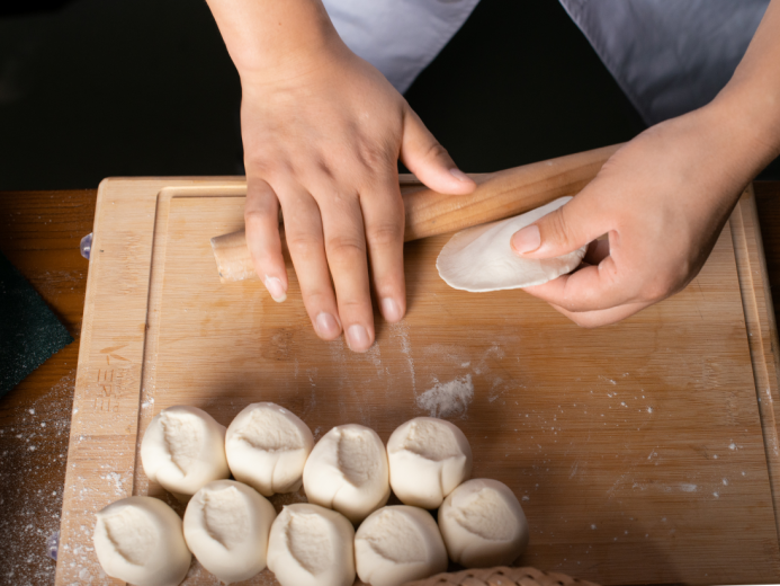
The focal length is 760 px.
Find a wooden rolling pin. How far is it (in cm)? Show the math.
Position in the image: (454, 209)
Endpoints: (217, 263), (619, 144)
Apparent size = √((619 − 217)² + (263 − 144)²) = 419 px
True size ≈ 26.5 cm
Distance = focal length × true size ÷ apparent size = 760 × 26.5 ÷ 419 = 48.1 cm
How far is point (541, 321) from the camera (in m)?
0.48
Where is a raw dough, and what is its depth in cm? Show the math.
Position in the image: (499, 257)
Endpoints: (438, 265), (585, 246)
Apparent size = √((585 − 438)² + (265 − 246)²) = 148 px
True size ≈ 8.6 cm
Distance = focal length × true size ÷ apparent size = 760 × 8.6 ÷ 148 = 44.2 cm
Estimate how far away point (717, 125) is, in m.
0.42
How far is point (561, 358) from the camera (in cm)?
47.0
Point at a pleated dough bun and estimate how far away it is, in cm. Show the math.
Position in the image: (348, 472)
Endpoints: (348, 425), (351, 522)
Apparent size = √((351 − 348)² + (522 − 425)²) = 97 px
True size ≈ 5.2 cm
Distance = focal length × true size ÷ apparent size = 760 × 5.2 ÷ 97 = 40.7 cm
